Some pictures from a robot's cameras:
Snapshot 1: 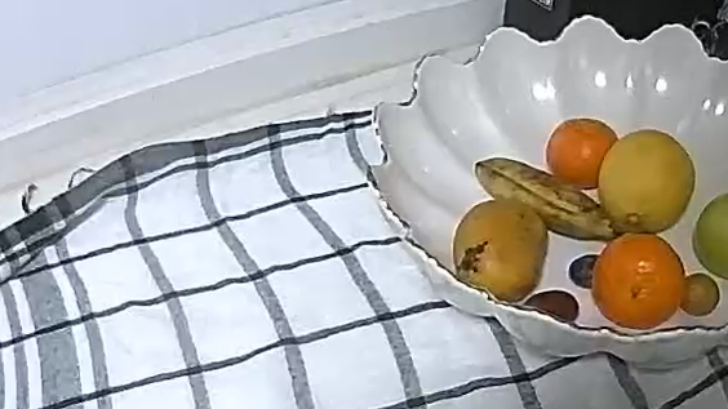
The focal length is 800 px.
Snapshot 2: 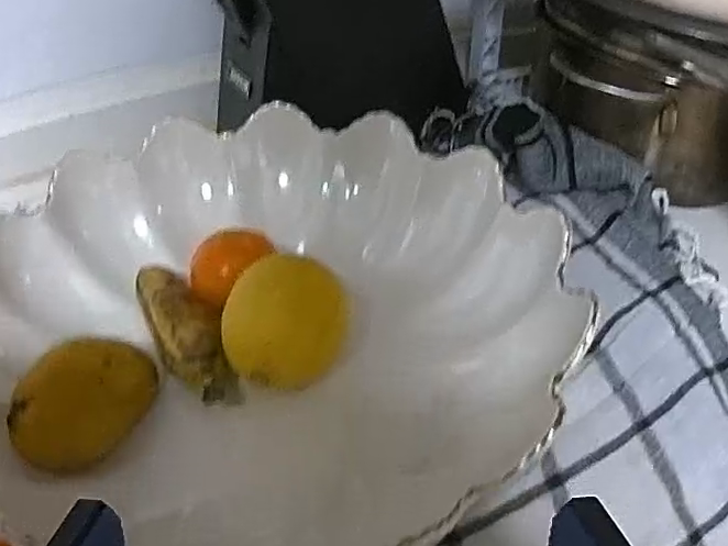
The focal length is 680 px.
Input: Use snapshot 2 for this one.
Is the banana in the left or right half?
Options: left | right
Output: left
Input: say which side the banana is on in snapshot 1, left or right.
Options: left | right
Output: right
